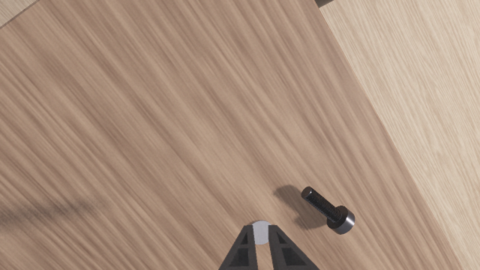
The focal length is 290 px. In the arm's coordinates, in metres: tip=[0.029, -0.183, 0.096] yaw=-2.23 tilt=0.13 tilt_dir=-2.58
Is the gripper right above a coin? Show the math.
Coin: at (260, 231)
Where the gripper would land: (242, 181)
Offset right in the picture ≈ 0.014 m
Offset up in the picture ≈ -0.039 m
Picture right, in the arm's axes = (cos(yaw), sin(yaw)) = (cos(-2.23), sin(-2.23)) = (-0.612, -0.790)
Picture up, in the arm's axes = (-sin(yaw), cos(yaw)) = (0.790, -0.612)
Move = offset right · picture right + offset up · picture up = 0.014 · (-0.612, -0.790) + (-0.039) · (0.790, -0.612) = (-0.039, 0.013) m
Target = tip + move = (0.029, -0.183) + (-0.039, 0.013) = (-0.010, -0.170) m
Distance to move = √((-0.039)² + 0.013²) = 0.041 m
Lined up (within 0.02 m)? 0.041 ≥ 0.02, so no
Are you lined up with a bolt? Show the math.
Bolt: at (336, 216)
Where the gripper would land: (242, 181)
Offset right in the picture ≈ 0.065 m
Offset up in the picture ≈ -0.025 m
Picture right, in the arm's axes = (cos(yaw), sin(yaw)) = (cos(-2.23), sin(-2.23)) = (-0.612, -0.790)
Picture up, in the arm's axes = (-sin(yaw), cos(yaw)) = (0.790, -0.612)
Move = offset right · picture right + offset up · picture up = 0.065 · (-0.612, -0.790) + (-0.025) · (0.790, -0.612) = (-0.060, -0.036) m
Target = tip + move = (0.029, -0.183) + (-0.060, -0.036) = (-0.031, -0.219) m
Distance to move = √((-0.060)² + (-0.036)²) = 0.070 m
Lined up (within 0.02 m)? 0.070 ≥ 0.02, so no
